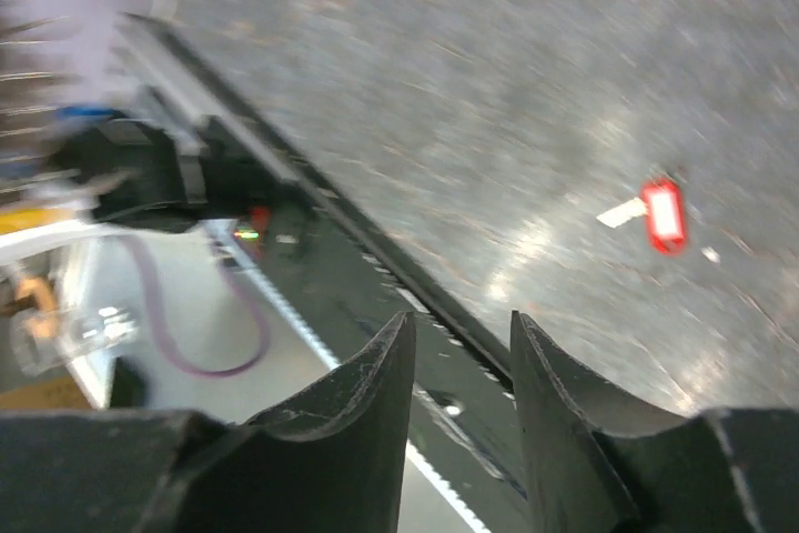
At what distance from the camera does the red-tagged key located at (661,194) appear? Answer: ~30.5cm
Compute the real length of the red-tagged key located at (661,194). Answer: ~5.0cm
